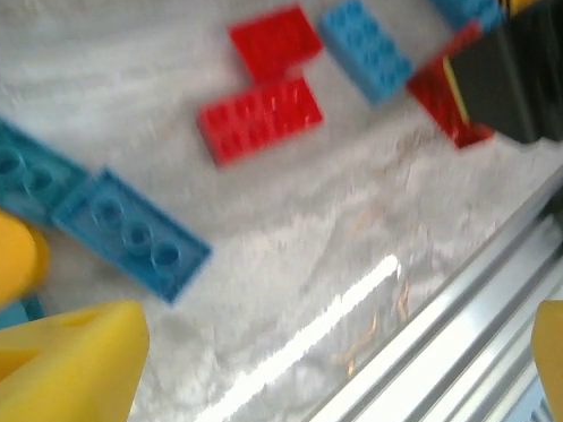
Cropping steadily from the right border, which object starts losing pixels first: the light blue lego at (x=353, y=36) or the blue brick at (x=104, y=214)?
The light blue lego.
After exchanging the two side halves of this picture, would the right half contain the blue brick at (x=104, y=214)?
Yes.
